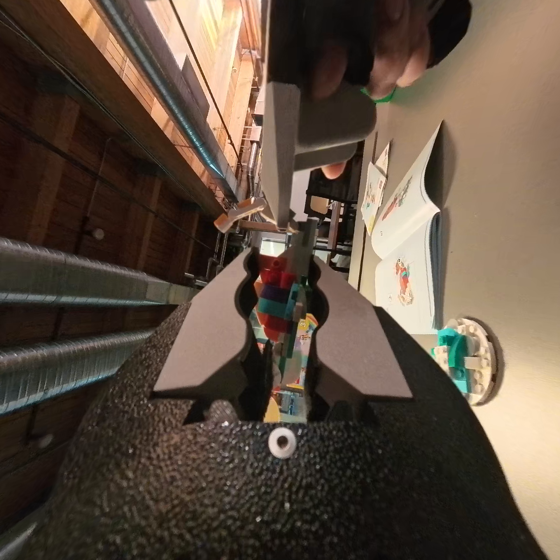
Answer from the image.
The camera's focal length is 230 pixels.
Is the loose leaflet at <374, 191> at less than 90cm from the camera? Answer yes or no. Yes.
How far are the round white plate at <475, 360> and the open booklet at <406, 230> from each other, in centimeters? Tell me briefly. roughly 19.9cm
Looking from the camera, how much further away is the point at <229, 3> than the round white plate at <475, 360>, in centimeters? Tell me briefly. 467.6cm more distance.
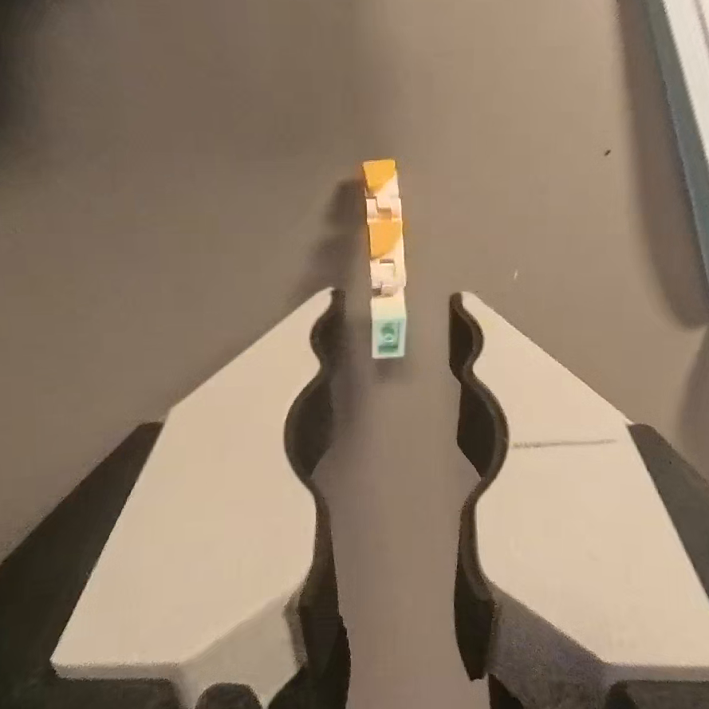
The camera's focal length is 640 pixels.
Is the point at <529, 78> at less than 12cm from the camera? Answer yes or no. No.
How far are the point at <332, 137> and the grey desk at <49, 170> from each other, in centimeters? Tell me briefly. roughly 6.7cm
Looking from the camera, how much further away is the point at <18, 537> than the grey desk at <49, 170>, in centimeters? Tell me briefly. 2.4cm more distance.
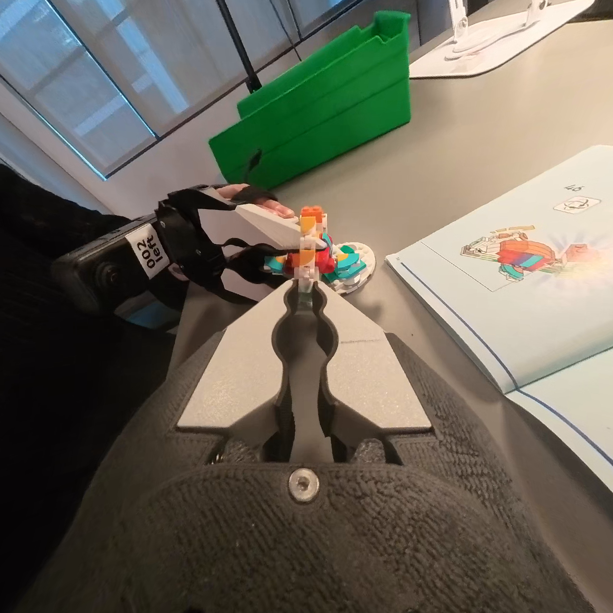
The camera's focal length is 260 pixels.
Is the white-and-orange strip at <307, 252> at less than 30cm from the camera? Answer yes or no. Yes.
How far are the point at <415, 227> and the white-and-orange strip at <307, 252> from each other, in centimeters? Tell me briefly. roughly 14.0cm
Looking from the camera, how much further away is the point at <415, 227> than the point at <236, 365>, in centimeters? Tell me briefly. 14.3cm more distance.
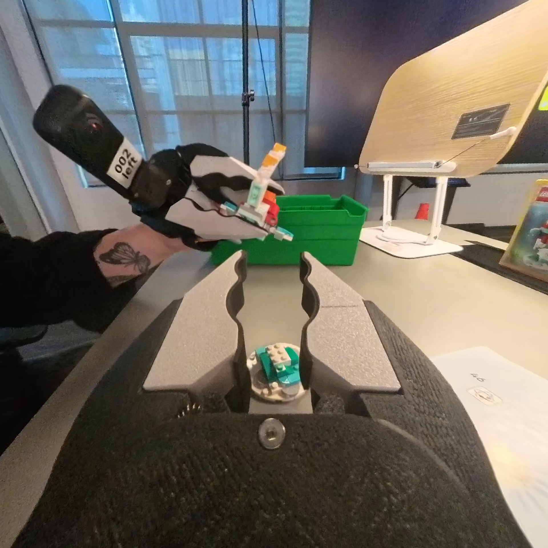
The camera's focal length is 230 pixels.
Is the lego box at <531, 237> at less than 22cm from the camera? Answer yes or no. No.
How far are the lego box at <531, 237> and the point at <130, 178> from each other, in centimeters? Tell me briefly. roughly 56.7cm
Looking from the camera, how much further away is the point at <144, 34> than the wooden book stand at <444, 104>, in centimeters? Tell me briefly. 173.3cm more distance.
